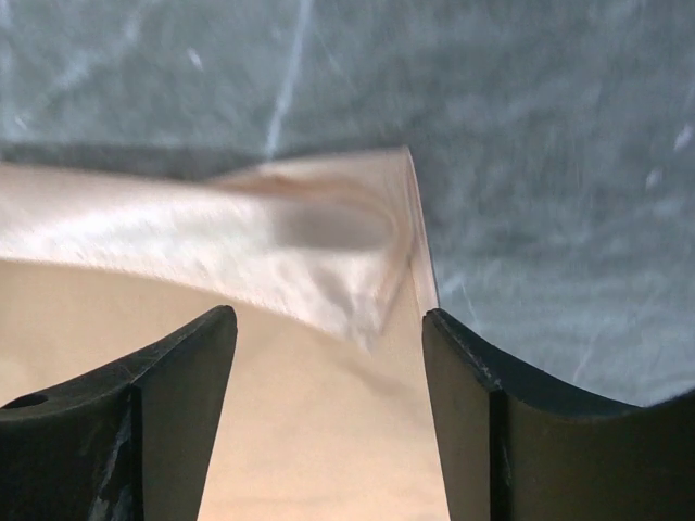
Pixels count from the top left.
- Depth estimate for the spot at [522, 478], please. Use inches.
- 2.5 inches
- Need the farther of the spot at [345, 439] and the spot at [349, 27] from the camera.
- The spot at [345, 439]
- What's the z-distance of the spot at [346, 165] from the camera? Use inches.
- 6.7 inches
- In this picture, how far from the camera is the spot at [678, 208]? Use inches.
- 6.2 inches
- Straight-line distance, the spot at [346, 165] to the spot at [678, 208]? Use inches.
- 4.5 inches
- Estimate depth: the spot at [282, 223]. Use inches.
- 7.1 inches
